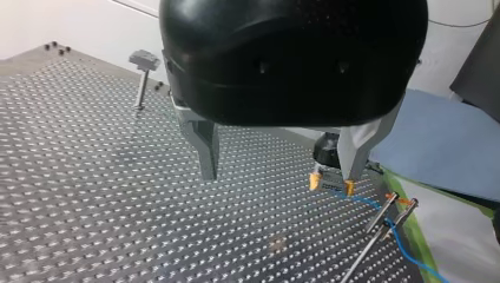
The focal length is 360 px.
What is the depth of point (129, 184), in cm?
50.7
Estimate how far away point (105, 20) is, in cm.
121.1
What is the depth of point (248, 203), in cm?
57.0
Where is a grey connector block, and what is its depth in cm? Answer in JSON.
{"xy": [146, 61], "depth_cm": 61.2}
